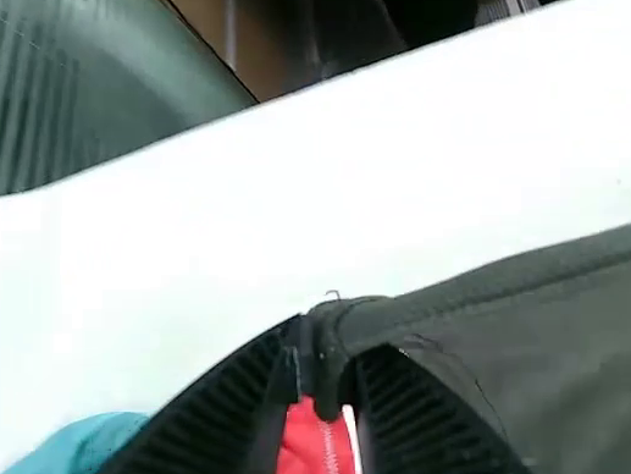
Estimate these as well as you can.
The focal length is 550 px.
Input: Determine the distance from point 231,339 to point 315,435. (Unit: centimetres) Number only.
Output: 9.6
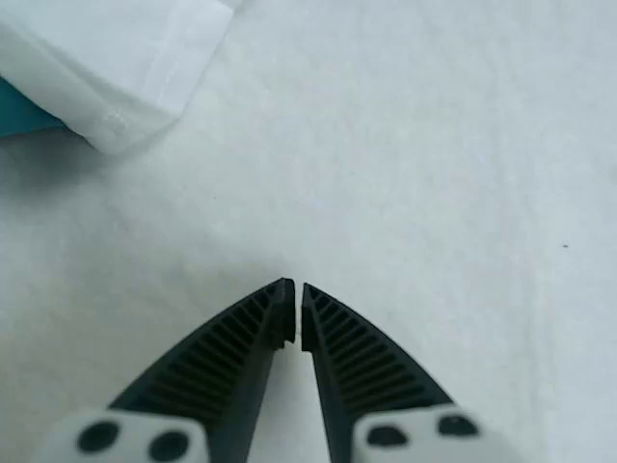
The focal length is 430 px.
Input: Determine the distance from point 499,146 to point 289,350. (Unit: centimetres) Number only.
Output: 9.2
